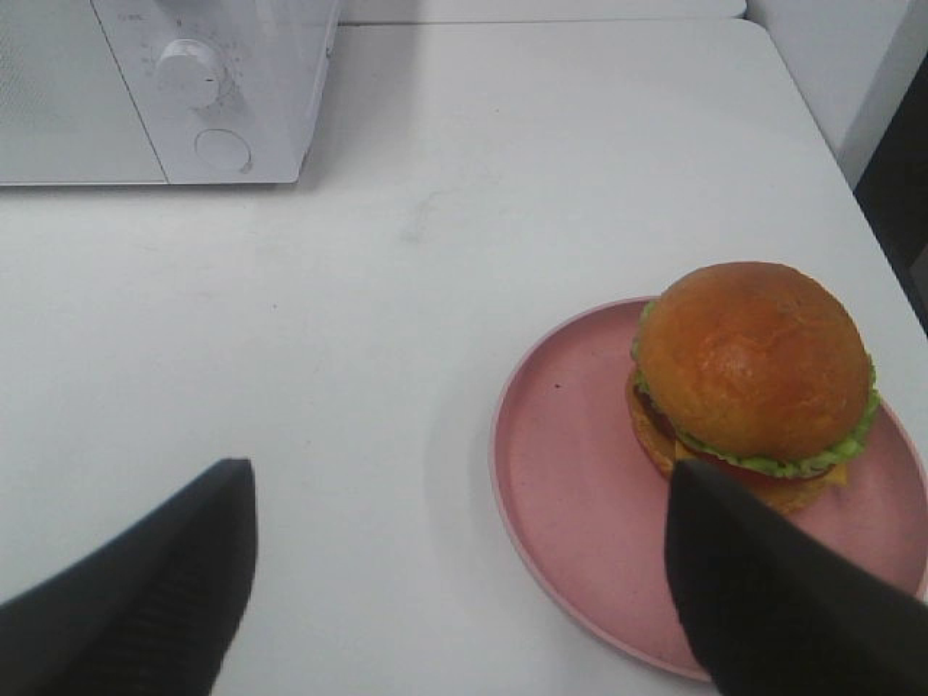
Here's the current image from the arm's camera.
(1) If the hand keeps moving straight where it points, how far until the fingertips are level with the burger located at (754, 364)?
Solution: Around 160 mm
(2) how far is the pink round plate located at (566, 464) away from the gripper tips
Solution: Around 260 mm
(3) Is the burger located at (754, 364) right of the gripper or left of it?
Solution: Right
